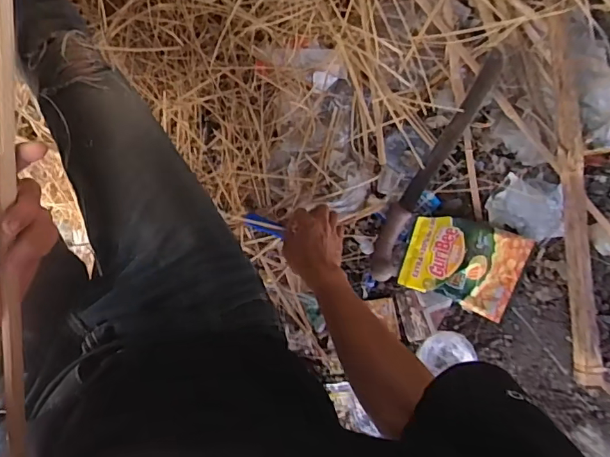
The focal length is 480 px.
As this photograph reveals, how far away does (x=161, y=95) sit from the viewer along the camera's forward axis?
804mm

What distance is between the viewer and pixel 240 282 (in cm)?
54.5

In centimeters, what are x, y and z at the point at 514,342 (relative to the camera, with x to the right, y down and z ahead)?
(32.5, 18.3, 84.9)

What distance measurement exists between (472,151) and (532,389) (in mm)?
393

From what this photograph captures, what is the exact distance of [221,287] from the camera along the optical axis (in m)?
0.529

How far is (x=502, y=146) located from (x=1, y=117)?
76.5 cm

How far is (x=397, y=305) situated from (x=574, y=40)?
0.523 meters

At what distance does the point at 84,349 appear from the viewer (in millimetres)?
467

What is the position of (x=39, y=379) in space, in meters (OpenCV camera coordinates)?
(-0.275, 0.157, 0.458)

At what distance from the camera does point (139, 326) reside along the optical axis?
49.7 cm

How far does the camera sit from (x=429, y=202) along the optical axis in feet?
2.808

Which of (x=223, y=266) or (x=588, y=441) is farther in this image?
(x=588, y=441)

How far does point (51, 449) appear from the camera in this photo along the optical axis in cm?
42.8

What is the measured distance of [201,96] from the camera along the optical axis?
0.824 metres

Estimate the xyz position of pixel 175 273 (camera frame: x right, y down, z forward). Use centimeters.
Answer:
(-14.7, 5.1, 51.9)

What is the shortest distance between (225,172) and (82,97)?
31.1cm

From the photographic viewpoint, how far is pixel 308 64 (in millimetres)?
829

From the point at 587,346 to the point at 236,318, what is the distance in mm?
586

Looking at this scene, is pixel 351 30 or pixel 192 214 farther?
pixel 351 30

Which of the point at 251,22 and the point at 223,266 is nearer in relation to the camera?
the point at 223,266

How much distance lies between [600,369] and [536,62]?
0.491 m
